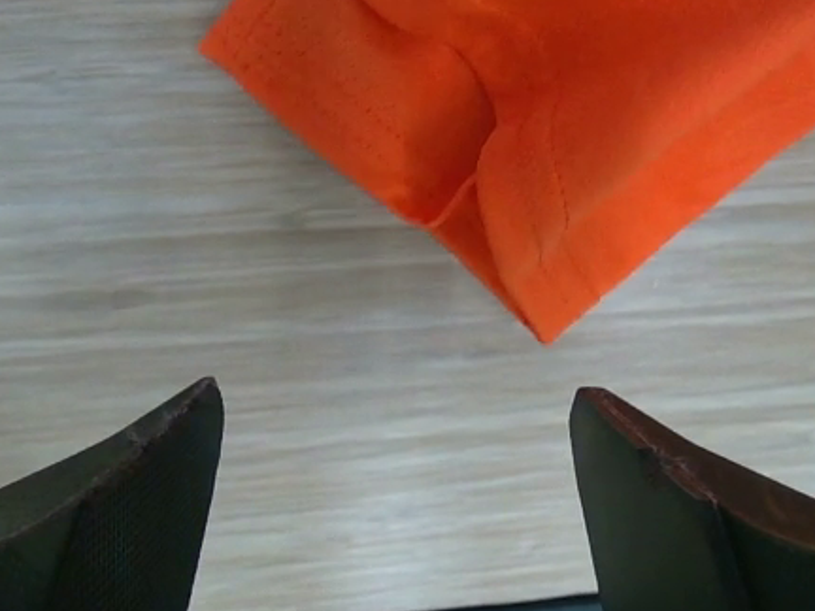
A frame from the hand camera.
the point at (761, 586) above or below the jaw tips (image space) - below
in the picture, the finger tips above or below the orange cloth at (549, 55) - below
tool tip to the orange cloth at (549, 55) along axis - 6.0 cm
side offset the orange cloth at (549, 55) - right 3.1 cm
